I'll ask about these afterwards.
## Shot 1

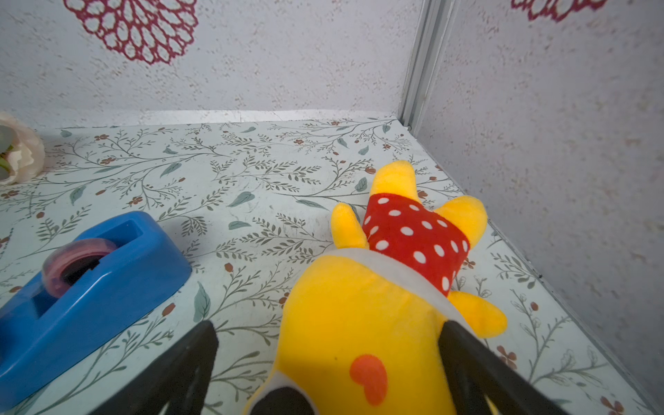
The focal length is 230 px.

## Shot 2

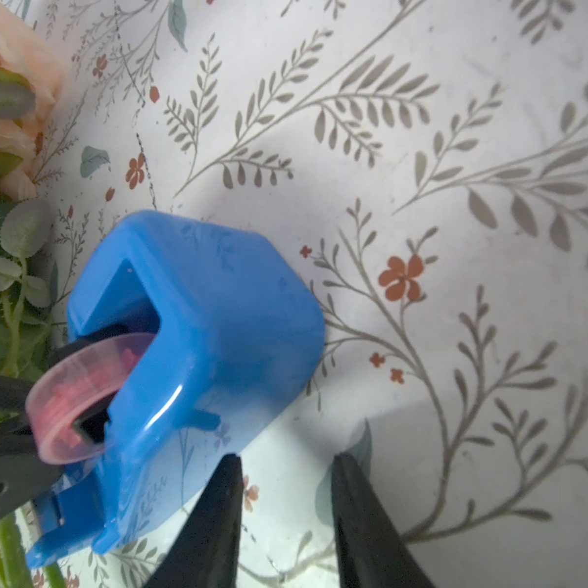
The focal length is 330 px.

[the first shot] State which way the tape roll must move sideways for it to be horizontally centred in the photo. right
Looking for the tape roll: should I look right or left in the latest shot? left
